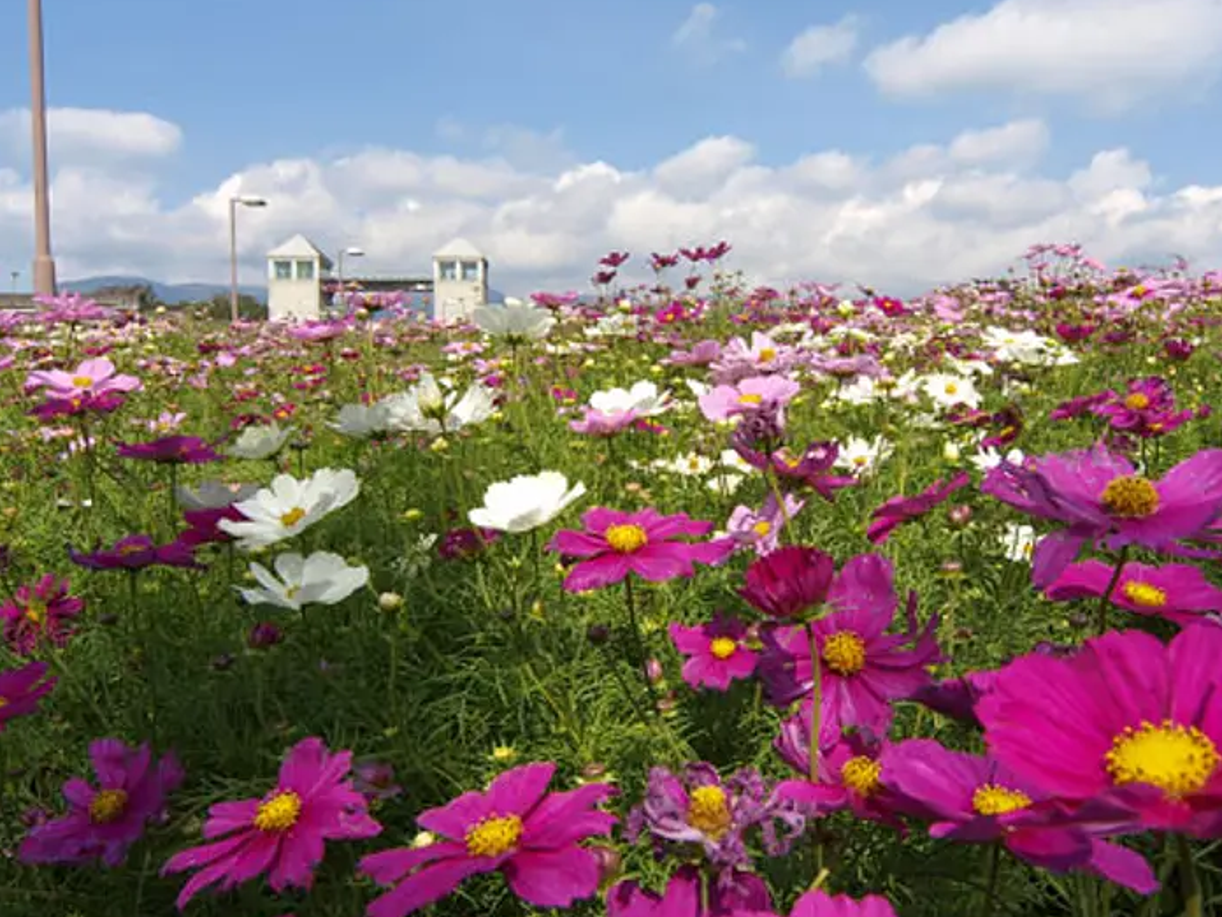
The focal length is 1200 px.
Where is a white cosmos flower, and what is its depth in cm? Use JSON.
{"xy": [288, 506], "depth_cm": 55.4}
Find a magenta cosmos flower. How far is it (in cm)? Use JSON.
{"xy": [1178, 728], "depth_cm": 26.3}
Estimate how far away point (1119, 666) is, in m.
0.268
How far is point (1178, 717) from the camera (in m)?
0.266
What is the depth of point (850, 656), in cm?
36.5
